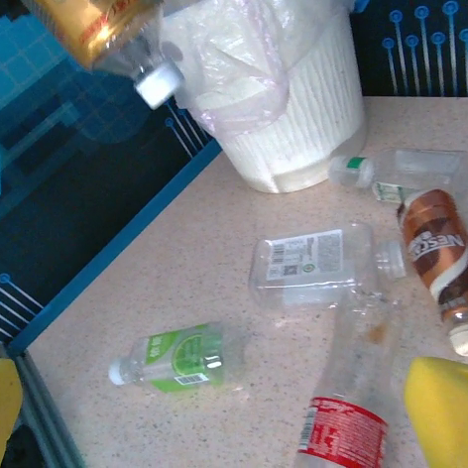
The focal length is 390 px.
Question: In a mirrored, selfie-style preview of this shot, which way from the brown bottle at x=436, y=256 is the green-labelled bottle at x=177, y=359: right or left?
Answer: right

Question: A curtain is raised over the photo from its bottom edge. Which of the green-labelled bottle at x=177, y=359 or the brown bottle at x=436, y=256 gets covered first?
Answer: the green-labelled bottle

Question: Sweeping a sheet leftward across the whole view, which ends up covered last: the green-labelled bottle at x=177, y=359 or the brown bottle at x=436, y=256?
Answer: the green-labelled bottle

